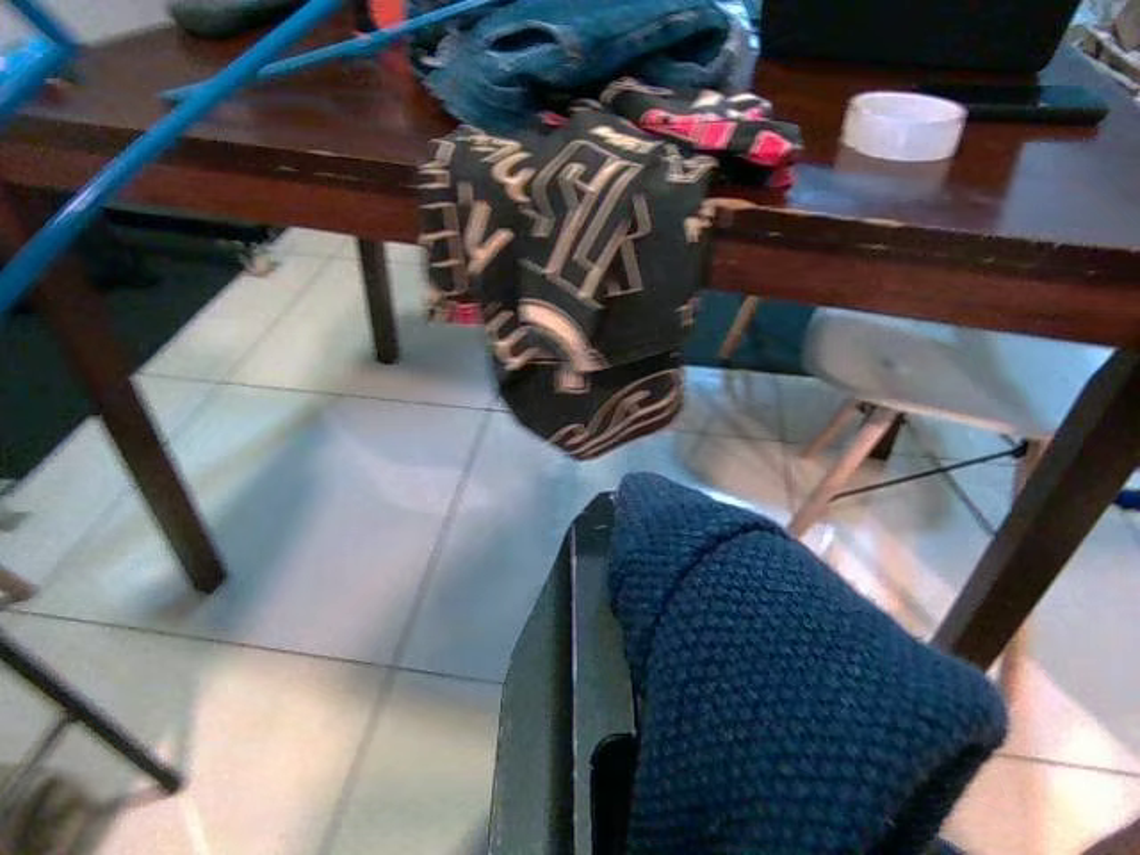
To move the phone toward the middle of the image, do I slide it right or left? left
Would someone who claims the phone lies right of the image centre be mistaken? no
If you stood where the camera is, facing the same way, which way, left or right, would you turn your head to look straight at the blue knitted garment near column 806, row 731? right
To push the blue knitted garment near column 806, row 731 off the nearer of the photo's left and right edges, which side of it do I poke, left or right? left
